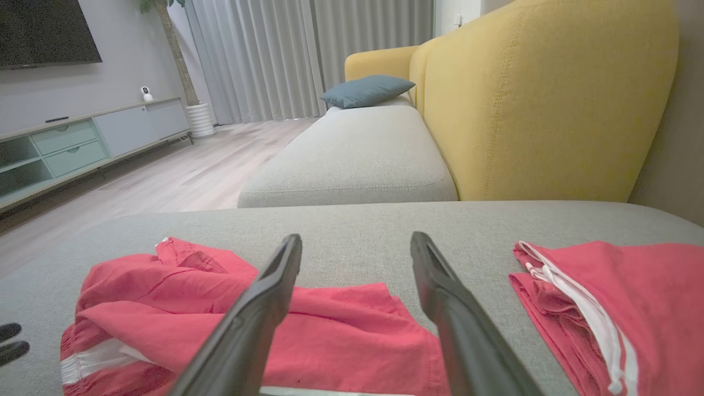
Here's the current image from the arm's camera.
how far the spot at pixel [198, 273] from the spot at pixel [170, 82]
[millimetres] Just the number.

3764

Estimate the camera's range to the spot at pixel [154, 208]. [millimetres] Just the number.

1515

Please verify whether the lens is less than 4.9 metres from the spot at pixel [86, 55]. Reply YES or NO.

YES.

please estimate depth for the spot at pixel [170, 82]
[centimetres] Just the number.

301.0

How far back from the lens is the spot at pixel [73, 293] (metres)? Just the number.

0.331

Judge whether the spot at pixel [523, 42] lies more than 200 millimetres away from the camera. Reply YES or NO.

YES.

